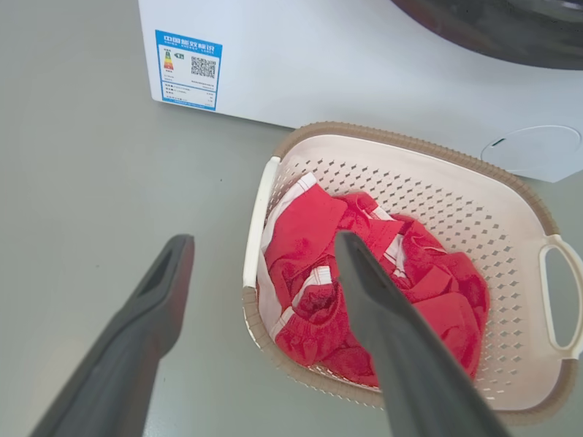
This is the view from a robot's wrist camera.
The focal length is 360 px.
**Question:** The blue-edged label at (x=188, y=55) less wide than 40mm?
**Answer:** No.

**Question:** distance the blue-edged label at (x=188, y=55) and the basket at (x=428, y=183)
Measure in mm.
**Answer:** About 284mm.

